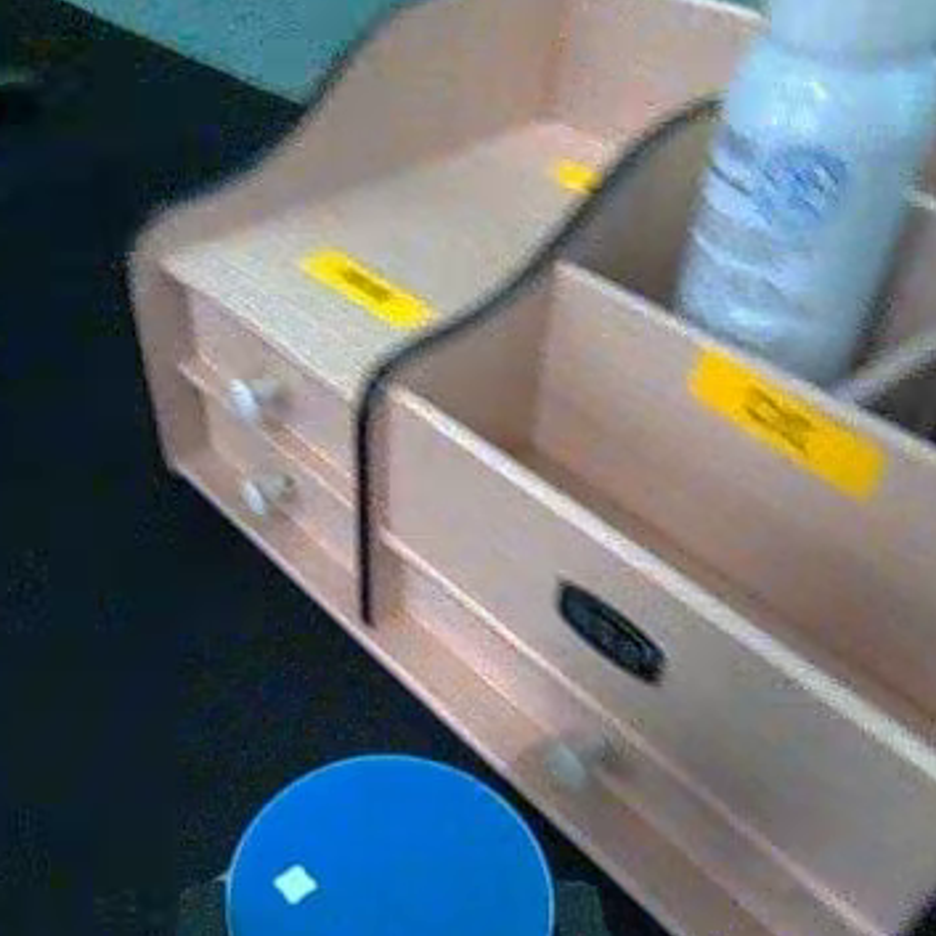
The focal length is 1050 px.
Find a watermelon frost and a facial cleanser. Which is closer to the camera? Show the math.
Watermelon frost: at (388, 913), depth ≈ 14.7 cm
Facial cleanser: at (812, 171), depth ≈ 21.7 cm
Compare the depths: 14.7 < 21.7
Answer: watermelon frost
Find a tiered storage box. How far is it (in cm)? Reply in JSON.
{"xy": [772, 566], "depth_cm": 26.0}
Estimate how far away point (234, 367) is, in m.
0.328
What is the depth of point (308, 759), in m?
0.295
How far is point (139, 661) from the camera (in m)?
0.322
